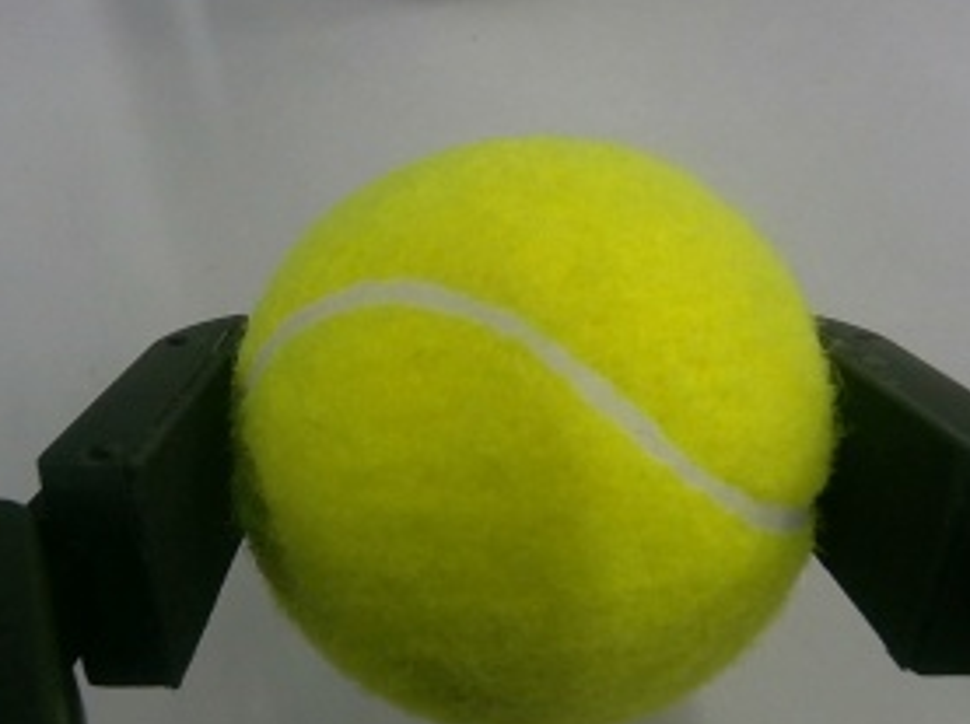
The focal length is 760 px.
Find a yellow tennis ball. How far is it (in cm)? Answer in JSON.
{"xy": [537, 424], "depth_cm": 7.2}
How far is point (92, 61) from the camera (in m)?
0.18
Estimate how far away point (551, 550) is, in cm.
7.2
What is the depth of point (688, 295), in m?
0.07
